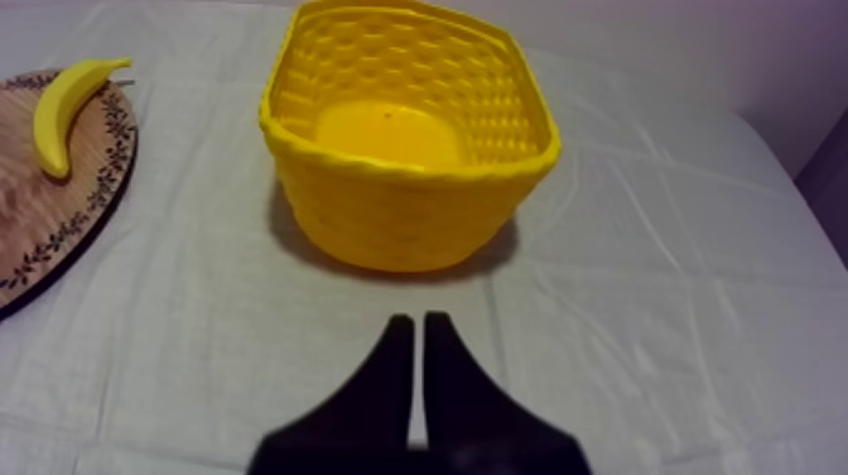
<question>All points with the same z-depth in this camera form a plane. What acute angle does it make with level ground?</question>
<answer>43°.</answer>
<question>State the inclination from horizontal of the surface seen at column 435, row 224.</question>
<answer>83°.</answer>
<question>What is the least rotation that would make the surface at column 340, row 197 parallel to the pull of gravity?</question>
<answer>11°.</answer>
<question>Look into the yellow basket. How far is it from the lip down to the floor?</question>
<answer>10.5 cm.</answer>
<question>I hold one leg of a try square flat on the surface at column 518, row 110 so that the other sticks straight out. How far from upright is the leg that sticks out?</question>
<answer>82°.</answer>
